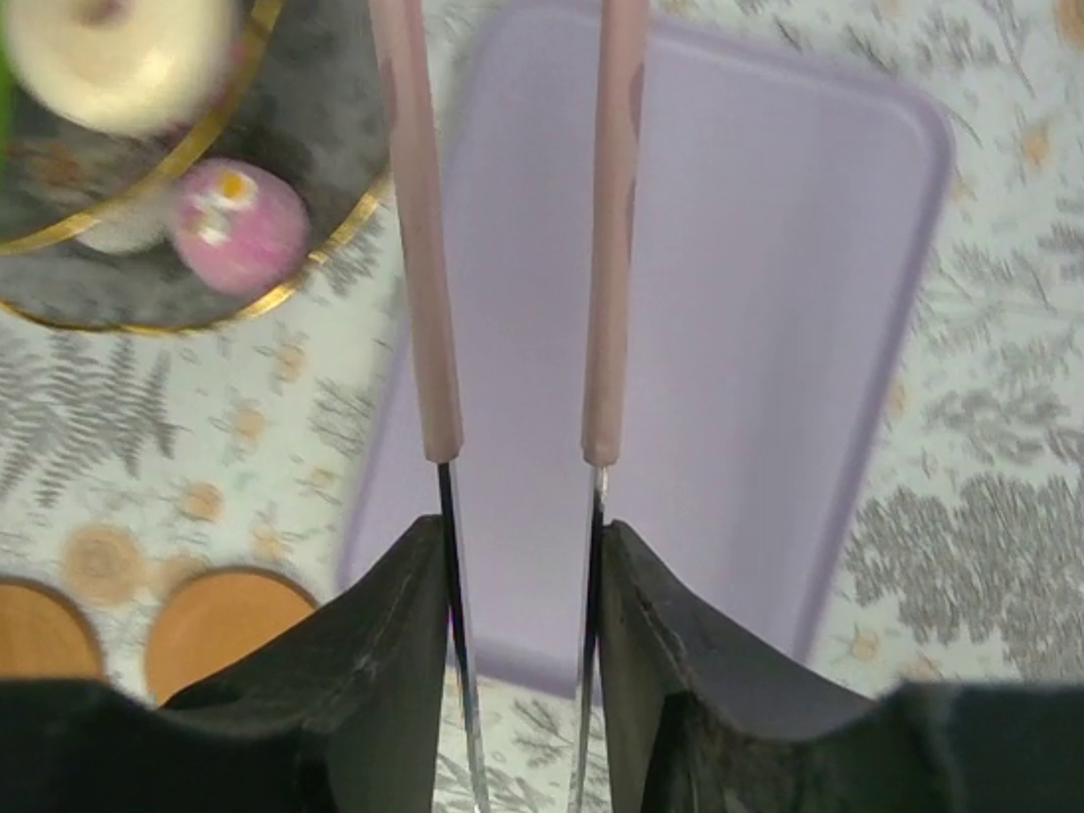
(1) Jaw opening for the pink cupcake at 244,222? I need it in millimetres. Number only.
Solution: 53
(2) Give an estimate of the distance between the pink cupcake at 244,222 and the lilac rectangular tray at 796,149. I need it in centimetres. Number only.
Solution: 24.4
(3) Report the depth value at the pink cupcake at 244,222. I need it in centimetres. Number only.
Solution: 34.9
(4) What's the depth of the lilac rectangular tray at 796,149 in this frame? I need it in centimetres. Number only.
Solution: 38.6
